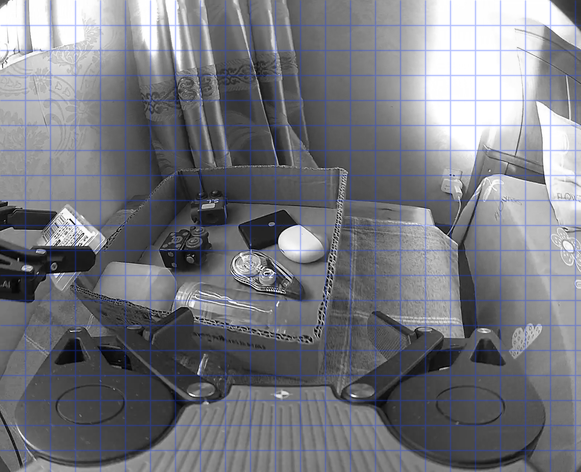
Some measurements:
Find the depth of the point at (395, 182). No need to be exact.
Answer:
about 102 cm
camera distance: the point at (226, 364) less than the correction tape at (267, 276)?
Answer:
yes
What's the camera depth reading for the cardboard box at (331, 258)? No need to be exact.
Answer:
about 21 cm
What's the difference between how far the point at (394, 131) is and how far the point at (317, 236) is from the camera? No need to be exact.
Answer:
about 59 cm
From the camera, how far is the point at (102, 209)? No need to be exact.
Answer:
about 43 cm
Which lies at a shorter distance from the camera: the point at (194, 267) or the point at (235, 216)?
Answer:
the point at (194, 267)
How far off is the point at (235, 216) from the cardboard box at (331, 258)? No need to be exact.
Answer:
about 20 cm
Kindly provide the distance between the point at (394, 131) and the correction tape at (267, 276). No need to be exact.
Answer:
about 89 cm
